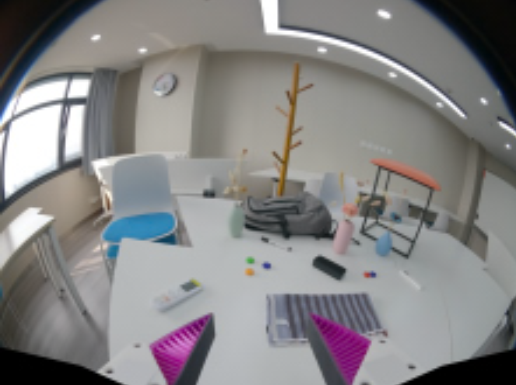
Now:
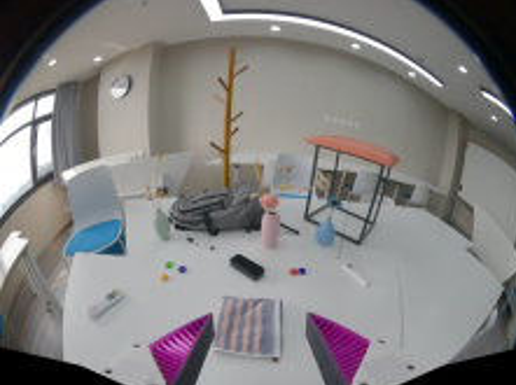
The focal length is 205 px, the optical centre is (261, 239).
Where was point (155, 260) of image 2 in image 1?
[231, 254]
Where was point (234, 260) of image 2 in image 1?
[317, 261]
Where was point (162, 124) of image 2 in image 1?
[203, 130]
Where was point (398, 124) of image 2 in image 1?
[425, 153]
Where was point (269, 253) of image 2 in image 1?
[342, 258]
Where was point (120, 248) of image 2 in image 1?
[174, 241]
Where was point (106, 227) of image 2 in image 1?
[155, 219]
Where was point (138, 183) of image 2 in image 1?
[184, 182]
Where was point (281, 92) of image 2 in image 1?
[322, 113]
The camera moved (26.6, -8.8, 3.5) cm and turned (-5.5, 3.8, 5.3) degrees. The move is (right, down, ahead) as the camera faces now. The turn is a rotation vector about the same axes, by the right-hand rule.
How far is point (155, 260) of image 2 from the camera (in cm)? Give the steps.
Same point in image 1: (231, 254)
Lens distortion: too large to triangulate
Depth ~ 74.4 cm
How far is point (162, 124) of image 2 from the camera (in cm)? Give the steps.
Same point in image 1: (203, 130)
Lens distortion: too large to triangulate
Depth ~ 234.8 cm
